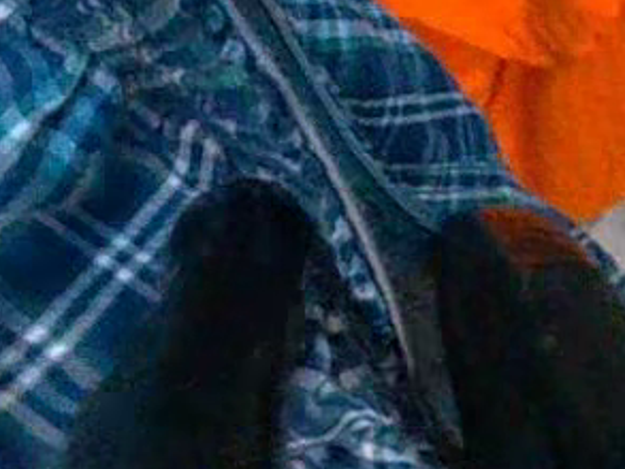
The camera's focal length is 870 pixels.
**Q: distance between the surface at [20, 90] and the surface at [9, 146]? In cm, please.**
0.6 cm

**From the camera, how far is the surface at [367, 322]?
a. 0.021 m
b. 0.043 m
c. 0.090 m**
c

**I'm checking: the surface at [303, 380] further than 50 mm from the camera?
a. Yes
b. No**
a

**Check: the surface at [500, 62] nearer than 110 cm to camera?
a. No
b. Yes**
b

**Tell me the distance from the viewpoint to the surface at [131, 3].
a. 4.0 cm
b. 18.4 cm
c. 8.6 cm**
c

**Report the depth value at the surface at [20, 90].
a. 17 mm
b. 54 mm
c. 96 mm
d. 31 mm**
c

